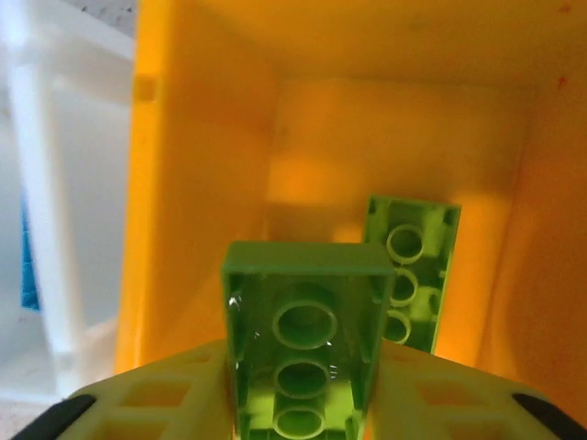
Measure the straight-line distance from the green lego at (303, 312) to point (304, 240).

8.6 cm

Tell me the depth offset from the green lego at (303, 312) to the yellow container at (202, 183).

3.2 cm

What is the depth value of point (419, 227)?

12.6 cm

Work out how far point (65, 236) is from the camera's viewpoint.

10.5 cm

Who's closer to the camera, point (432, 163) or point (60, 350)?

Point (60, 350)

